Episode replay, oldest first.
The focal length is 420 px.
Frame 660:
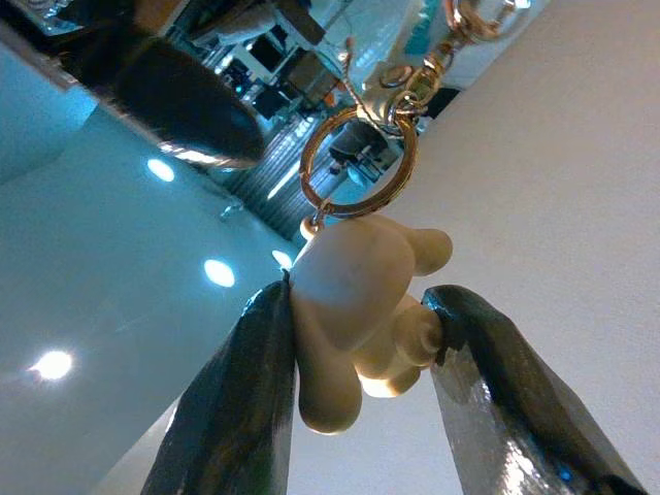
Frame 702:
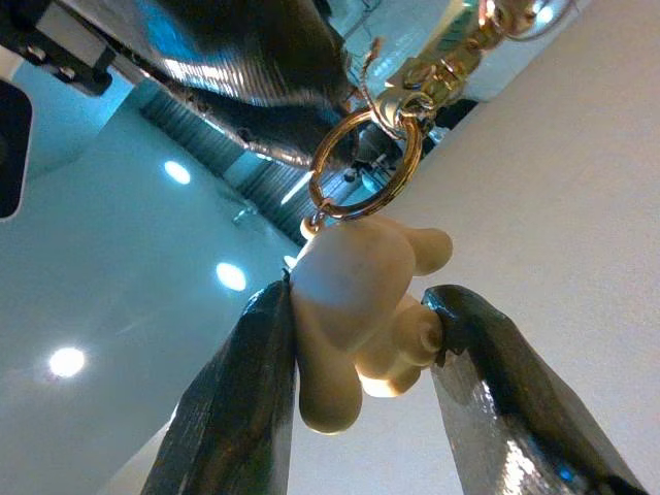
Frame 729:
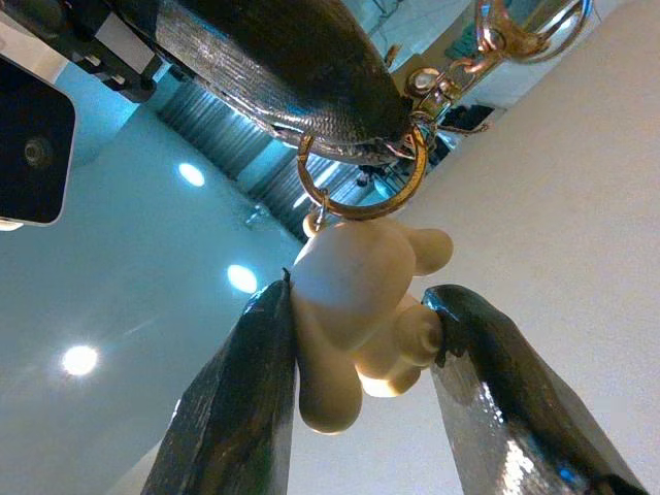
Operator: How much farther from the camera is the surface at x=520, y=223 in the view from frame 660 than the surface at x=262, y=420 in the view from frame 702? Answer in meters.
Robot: 0.42
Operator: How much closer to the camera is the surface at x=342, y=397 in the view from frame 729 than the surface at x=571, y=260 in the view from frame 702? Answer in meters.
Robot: 0.34
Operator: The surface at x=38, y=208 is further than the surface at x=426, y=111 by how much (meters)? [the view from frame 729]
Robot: 0.05
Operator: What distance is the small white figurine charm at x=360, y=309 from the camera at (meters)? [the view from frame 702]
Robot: 0.08
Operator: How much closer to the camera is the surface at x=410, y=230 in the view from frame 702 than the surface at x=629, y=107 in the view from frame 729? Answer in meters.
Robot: 0.42
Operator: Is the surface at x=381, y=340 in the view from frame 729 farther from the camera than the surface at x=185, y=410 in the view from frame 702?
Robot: Yes
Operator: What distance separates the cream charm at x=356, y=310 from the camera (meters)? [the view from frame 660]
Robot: 0.08
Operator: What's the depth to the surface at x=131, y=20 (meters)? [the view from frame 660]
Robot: 0.13
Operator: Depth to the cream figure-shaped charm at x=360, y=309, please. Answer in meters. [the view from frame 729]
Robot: 0.08
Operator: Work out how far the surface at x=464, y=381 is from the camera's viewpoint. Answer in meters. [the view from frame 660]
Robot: 0.08
